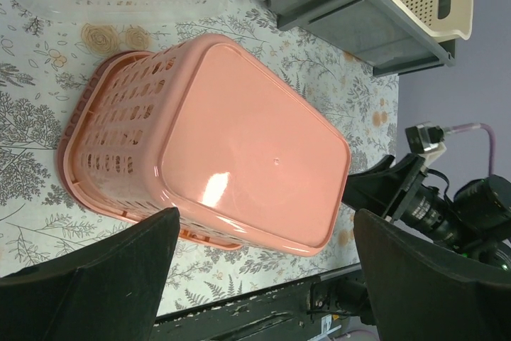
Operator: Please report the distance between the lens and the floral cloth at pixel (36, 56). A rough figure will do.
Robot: ~30 centimeters
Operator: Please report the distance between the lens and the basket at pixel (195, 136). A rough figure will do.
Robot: ~23 centimeters
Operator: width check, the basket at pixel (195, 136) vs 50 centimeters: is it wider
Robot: no
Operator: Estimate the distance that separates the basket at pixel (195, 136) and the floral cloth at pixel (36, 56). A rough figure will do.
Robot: ~22 centimeters
